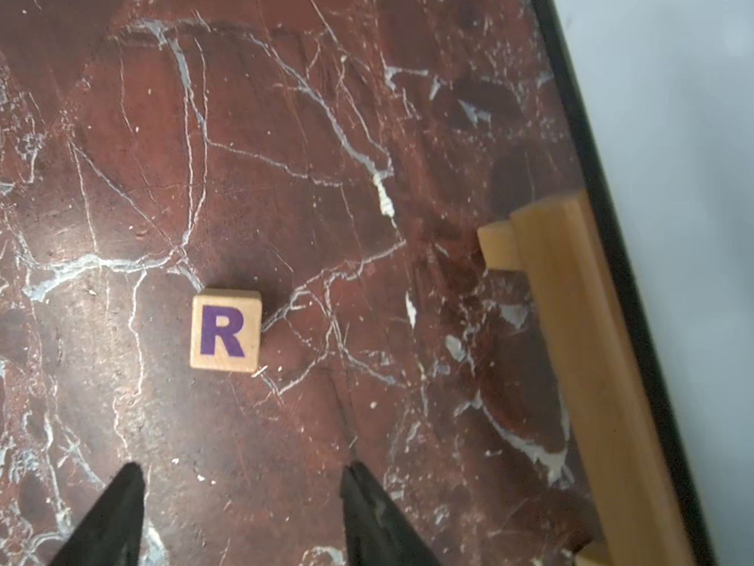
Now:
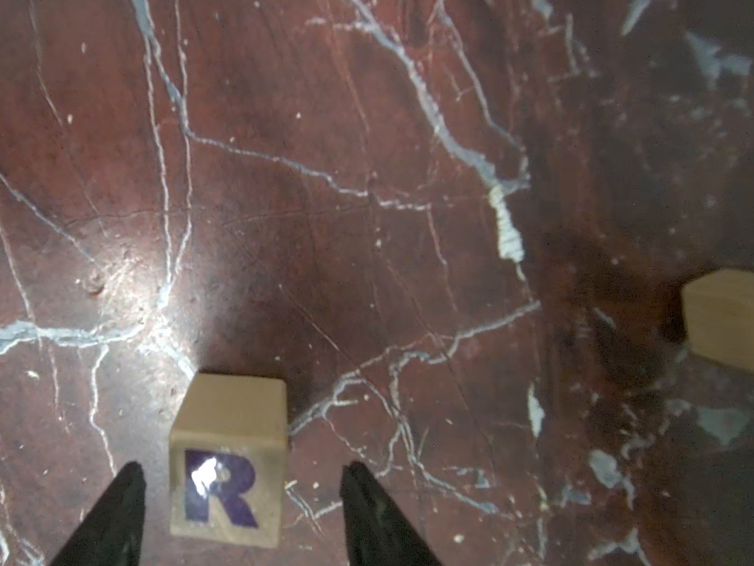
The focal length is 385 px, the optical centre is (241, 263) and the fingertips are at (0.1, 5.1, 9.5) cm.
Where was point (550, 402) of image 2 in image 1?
[419, 303]
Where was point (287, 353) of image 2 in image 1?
[261, 274]
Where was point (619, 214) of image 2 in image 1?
[441, 190]
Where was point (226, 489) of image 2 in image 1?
[225, 331]
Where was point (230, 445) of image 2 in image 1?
[230, 302]
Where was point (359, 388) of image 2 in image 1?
[306, 297]
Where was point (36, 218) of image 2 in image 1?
[108, 187]
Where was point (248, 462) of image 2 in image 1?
[239, 312]
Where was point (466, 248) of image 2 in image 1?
[363, 208]
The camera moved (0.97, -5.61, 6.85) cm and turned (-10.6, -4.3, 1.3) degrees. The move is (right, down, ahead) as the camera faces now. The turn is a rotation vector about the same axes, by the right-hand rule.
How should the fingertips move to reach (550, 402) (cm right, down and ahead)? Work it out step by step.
In image 1: (419, 303)
Lens distortion: small
Without the rotation = (419, 303) rotated by (10.6, 4.3, -1.3) degrees = (455, 227)
Disparity in y = 227 - 402 = -175 px
Pixels from centre = 227 - 263 = -36 px
Depth = (focal length × move down - pixels from centre × move ahead) / disparity = (385 × (-5.61) - (-36) × 6.85) / (-175) = (-2159.85 - (-246.6)) / (-175) = -1913.25 / (-175) = 10.9 cm
Right of the camera ≈ 8.8 cm
Down from the camera ≈ 3.7 cm
From the fingertips = (right, down, depth) - fingertips = (8.8, 3.7, 10.9) - (0.1, 5.1, 9.5) = (8.7, -1.4, 1.4) cm
Between the fingers? no
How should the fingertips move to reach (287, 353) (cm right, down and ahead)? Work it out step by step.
In image 1: (261, 274)
Lens distortion: small
Without the rotation = (261, 274) rotated by (10.6, 4.3, -1.3) degrees = (290, 201)
Disparity in y = 201 - 353 = -152 px
Pixels from centre = 201 - 263 = -62 px
Depth = (focal length × move down - pixels from centre × move ahead) / disparity = (385 × (-5.61) - (-62) × 6.85) / (-152) = (-2159.85 - (-424.7)) / (-152) = -1735.15 / (-152) = 11.4 cm
Right of the camera ≈ 1.4 cm
Down from the camera ≈ 2.5 cm
From the fingertips = (right, down, depth) - fingertips = (1.4, 2.5, 11.4) - (0.1, 5.1, 9.5) = (1.3, -2.6, 1.9) cm
Between the fingers? no
